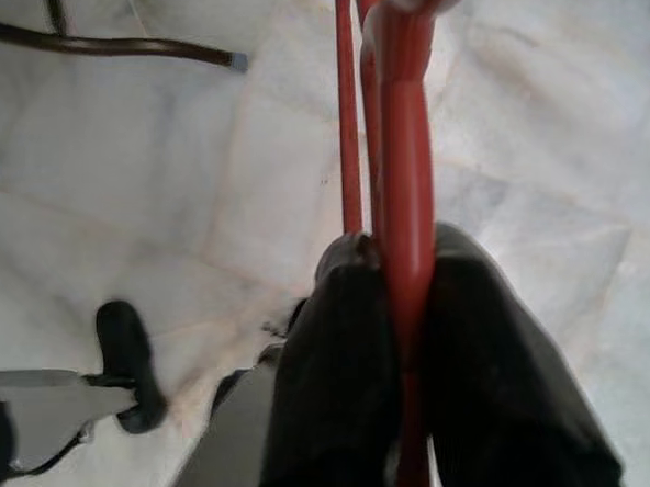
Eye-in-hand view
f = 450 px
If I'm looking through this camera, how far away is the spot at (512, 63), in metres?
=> 0.654 metres
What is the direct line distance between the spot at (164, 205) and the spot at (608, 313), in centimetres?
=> 66.7 centimetres
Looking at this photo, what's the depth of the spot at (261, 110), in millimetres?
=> 662 millimetres
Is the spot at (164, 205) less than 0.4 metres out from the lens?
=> Nope
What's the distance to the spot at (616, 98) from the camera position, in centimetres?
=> 64.8 centimetres
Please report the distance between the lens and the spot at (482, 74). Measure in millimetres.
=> 656 millimetres
